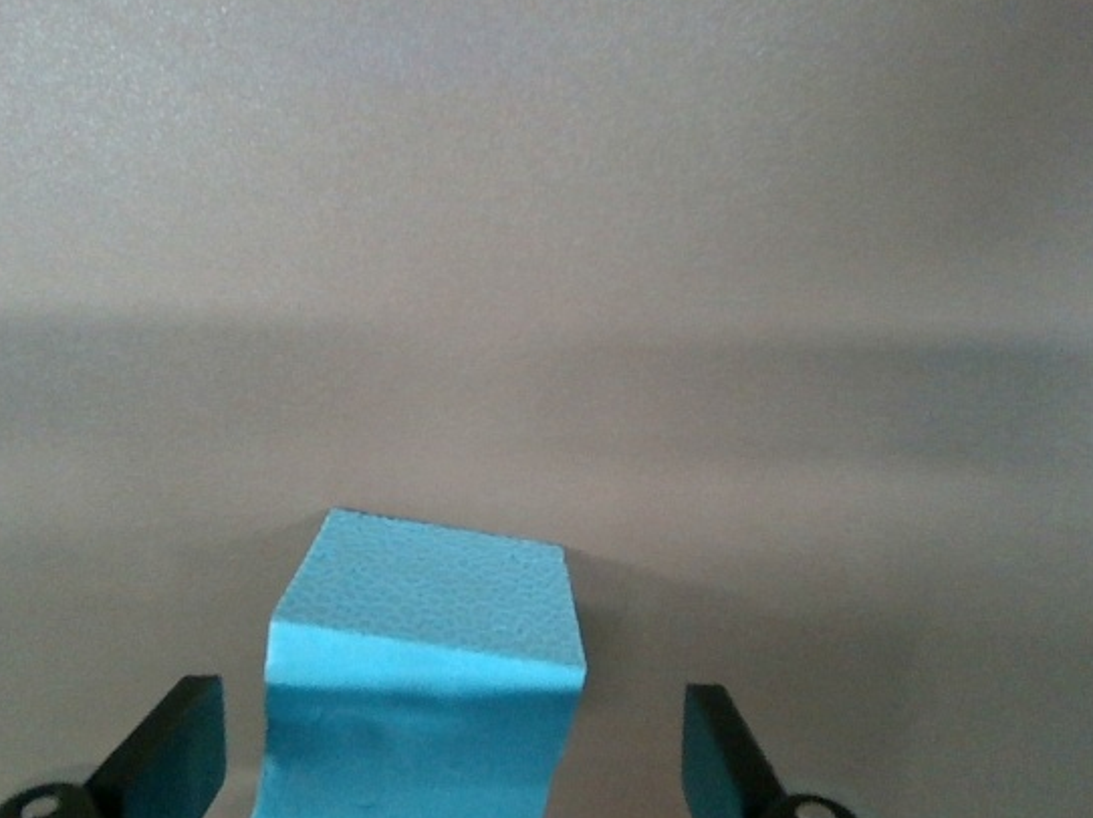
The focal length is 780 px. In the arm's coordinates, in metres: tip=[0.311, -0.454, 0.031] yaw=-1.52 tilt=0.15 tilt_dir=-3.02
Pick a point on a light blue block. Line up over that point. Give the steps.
Light blue block: at (418, 742)
Spot straight below the gripper: (455, 722)
Offset right in the picture: about -0.006 m
Offset up in the picture: about 0.007 m (measured in the arm's xy plane; from this camera angle, the point appears below the landing spot)
Picture right, in the arm's axes = (cos(yaw), sin(yaw)) = (cos(-1.52), sin(-1.52)) = (0.051, -0.999)
Picture up, in the arm's axes = (-sin(yaw), cos(yaw)) = (0.999, 0.051)
Move = offset right * picture right + offset up * picture up = -0.006 * (0.051, -0.999) + 0.007 * (0.999, 0.051) = (0.007, 0.006) m
Target = tip + move = (0.311, -0.454) + (0.007, 0.006) = (0.318, -0.448) m
Length of the move = sqrt(0.007^2 + 0.006^2) = 0.009 m
Already lined up (within 0.02 m)? 0.009 < 0.02, so yes
